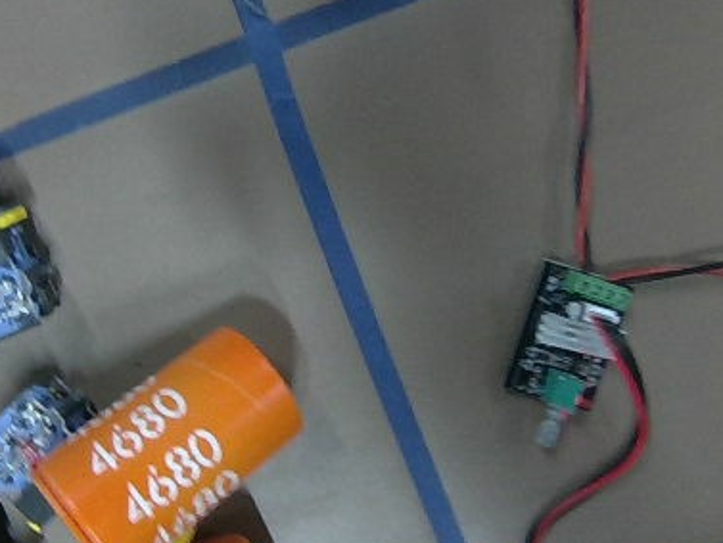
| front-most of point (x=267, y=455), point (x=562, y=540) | Point (x=267, y=455) |
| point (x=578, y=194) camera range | 32.4cm |
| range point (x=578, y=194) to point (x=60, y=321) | 19.3cm |
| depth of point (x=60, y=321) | 32.1cm |
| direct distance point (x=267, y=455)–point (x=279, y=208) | 8.8cm |
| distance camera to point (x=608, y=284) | 31.9cm |
